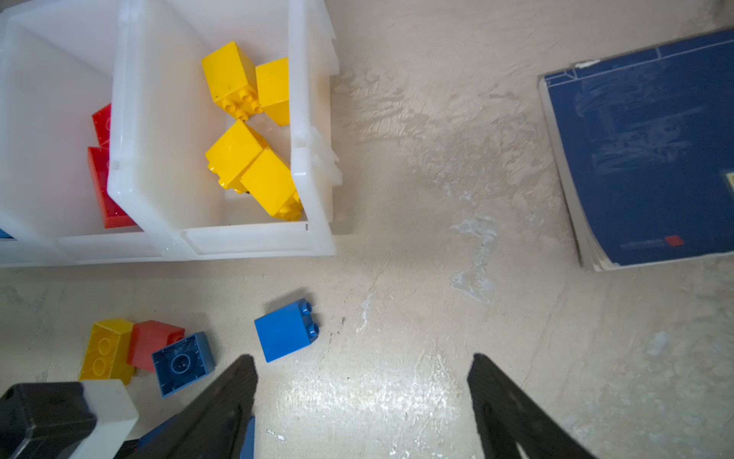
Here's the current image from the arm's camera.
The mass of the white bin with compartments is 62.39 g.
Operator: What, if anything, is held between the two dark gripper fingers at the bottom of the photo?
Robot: Nothing is held between the two gripper fingers.
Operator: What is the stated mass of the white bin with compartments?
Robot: 62.39 g
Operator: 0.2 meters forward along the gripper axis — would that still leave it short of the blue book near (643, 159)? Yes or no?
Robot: no
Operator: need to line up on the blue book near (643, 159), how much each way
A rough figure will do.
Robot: Just 0.18 meters to the right and 0.05 meters up.
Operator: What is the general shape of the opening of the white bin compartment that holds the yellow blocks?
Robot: Roughly rectangular
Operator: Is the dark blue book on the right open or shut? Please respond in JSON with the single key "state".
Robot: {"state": "shut"}
